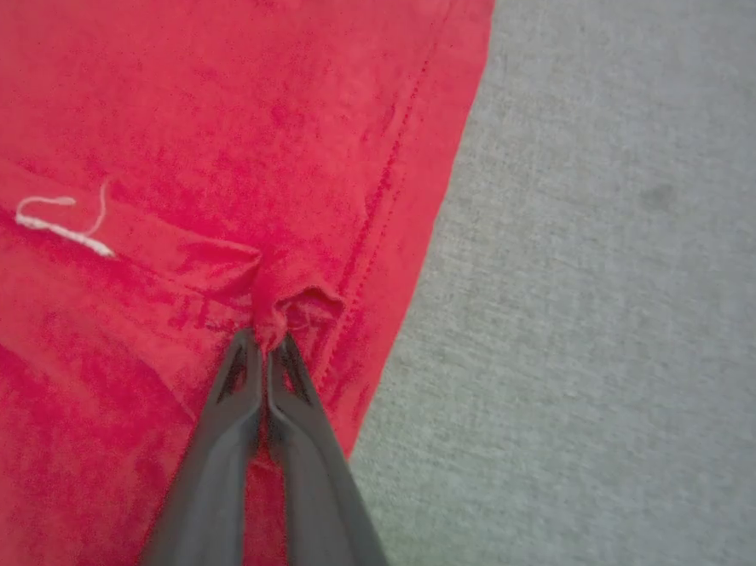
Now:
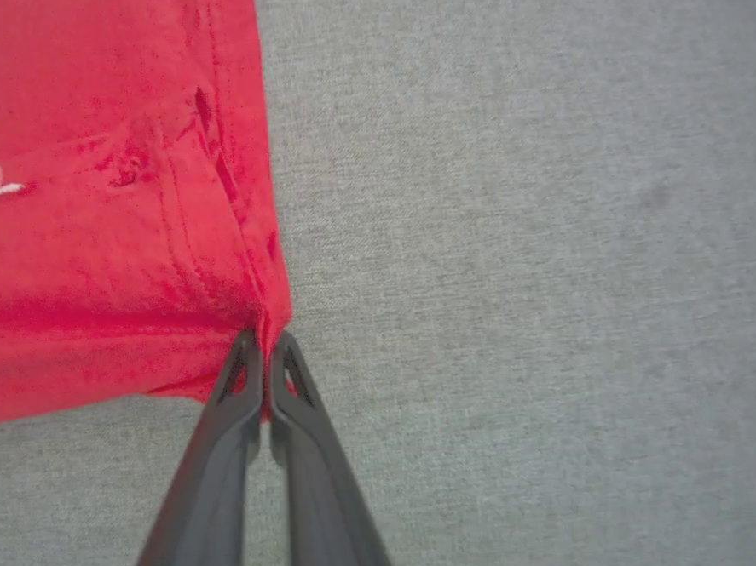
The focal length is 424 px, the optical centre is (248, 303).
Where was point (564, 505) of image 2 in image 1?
out of view
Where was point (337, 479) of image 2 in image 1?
on the gripper
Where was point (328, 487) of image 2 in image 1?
on the gripper
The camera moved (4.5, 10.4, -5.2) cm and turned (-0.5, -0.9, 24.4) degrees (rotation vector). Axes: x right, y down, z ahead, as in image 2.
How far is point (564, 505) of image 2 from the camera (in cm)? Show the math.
In image 1: out of view, so can't triangulate
Depth by eye: about 12.6 cm
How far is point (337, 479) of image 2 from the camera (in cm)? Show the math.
In image 1: it moves with the camera, so can't triangulate
Depth by eye: about 6.4 cm
